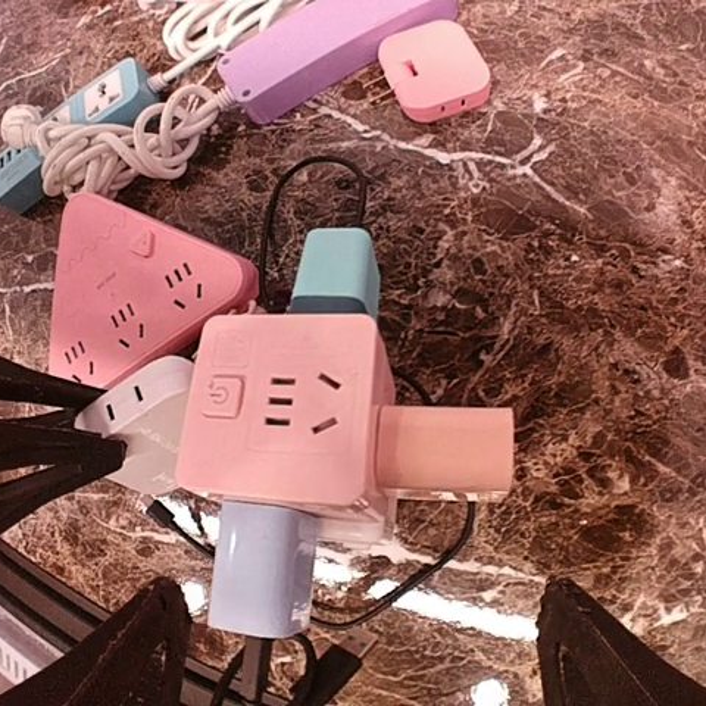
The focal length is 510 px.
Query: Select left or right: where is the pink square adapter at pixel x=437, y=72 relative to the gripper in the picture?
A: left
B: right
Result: B: right
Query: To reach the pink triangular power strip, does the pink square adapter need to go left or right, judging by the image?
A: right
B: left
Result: B: left
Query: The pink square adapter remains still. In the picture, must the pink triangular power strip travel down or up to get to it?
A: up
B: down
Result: A: up
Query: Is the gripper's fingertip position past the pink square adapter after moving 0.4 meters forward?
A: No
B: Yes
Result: B: Yes
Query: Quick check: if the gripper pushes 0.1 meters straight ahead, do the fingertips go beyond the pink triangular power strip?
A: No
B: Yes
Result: A: No
